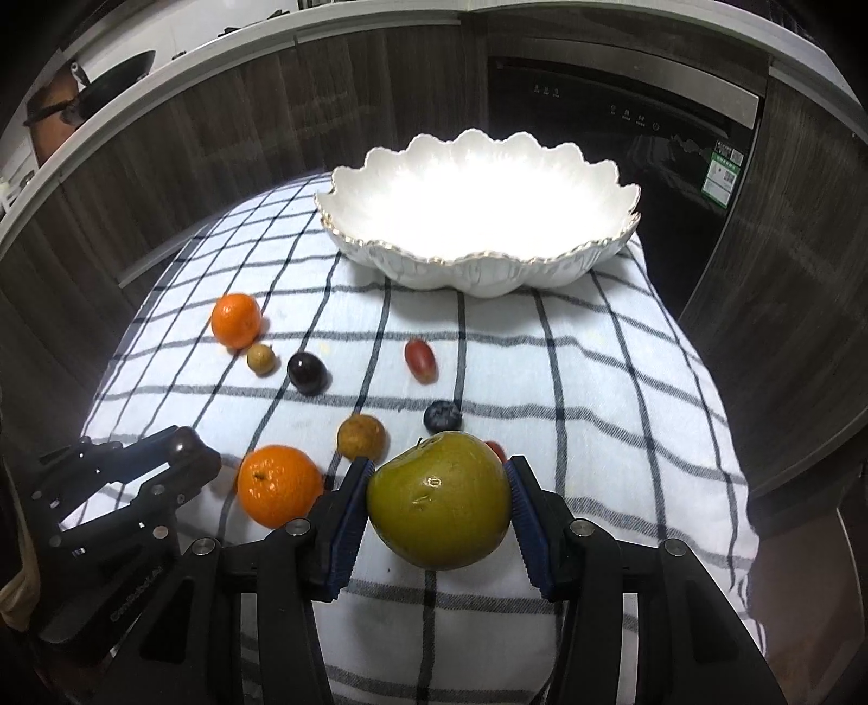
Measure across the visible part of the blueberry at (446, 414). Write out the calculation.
Physical size ≈ 2.1 cm
Edges: (423, 419), (460, 412)
Size in the image = √((460 - 423)² + (419 - 412)²) = 38 px
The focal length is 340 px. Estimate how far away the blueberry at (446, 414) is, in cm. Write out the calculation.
Distance from the camera = focal length × physical size / size in the image = 340 × 2.1 / 38 = 18.8 cm
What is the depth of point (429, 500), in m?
0.09
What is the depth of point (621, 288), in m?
0.24
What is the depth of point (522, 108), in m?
0.52
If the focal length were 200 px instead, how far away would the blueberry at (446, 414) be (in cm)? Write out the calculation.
Distance from the camera = focal length × physical size / size in the image = 200 × 2.1 / 38 = 11.1 cm
